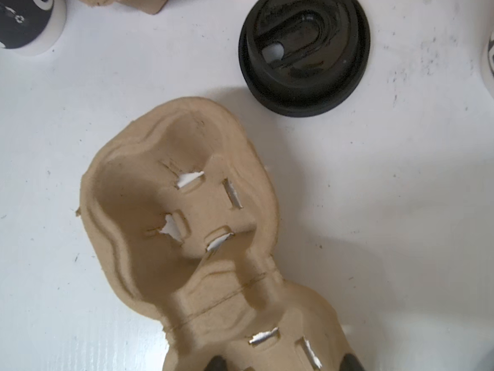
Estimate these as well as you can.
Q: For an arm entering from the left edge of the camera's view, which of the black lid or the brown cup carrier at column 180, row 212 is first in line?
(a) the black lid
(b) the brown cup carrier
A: (b)
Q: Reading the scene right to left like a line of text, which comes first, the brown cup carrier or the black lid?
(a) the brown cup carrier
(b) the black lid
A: (b)
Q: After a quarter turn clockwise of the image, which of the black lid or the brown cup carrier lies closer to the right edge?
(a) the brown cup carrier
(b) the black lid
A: (b)
